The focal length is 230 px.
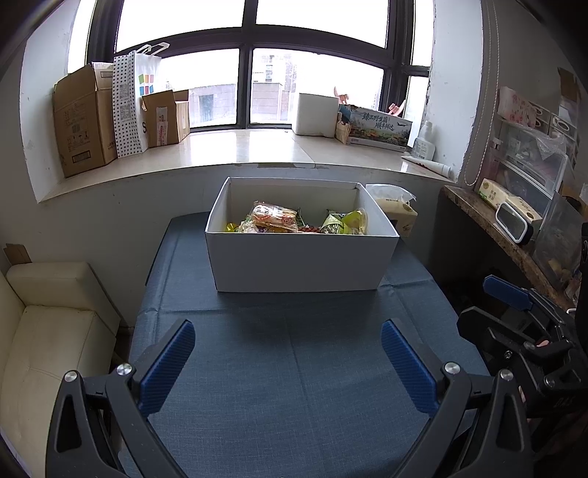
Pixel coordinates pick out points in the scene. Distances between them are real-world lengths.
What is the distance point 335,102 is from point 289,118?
0.287 meters

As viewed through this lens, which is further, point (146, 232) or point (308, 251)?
point (146, 232)

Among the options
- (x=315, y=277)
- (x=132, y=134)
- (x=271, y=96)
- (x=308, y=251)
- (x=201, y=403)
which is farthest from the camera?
(x=271, y=96)

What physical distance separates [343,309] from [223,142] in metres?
0.640

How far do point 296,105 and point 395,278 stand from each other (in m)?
0.736

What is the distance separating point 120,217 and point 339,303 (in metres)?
0.601

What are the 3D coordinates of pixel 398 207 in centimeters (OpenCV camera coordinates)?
(25.6, -11.1, 48.6)

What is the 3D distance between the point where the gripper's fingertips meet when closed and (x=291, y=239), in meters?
0.181

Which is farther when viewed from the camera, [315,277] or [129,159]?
[129,159]

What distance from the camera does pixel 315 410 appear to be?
0.230m

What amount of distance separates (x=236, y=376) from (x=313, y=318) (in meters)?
0.146

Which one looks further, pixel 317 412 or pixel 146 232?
pixel 146 232

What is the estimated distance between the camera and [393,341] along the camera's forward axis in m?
0.095

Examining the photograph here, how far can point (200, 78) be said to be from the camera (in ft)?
2.356

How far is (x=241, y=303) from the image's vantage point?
350 mm

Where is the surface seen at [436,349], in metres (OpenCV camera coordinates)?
(0.243, 0.156, 0.294)

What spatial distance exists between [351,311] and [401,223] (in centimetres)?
28.3

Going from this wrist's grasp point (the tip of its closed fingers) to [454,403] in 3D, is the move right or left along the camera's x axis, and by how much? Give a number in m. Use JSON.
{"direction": "right", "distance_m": 0.053}

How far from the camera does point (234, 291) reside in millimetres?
367

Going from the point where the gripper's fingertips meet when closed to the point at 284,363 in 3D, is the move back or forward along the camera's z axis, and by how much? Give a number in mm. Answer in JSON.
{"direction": "forward", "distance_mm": 149}

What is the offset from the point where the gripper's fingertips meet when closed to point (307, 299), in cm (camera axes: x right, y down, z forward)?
(2.8, 3.9, 23.6)

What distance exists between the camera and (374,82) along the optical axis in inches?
33.45

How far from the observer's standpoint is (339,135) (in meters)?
0.775

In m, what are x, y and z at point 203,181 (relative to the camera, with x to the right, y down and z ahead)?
(-0.210, -0.176, 0.499)

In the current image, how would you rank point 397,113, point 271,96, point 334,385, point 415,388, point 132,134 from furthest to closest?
1. point 271,96
2. point 397,113
3. point 132,134
4. point 334,385
5. point 415,388

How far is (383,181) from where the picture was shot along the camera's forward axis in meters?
0.586

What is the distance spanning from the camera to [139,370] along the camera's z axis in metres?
0.064
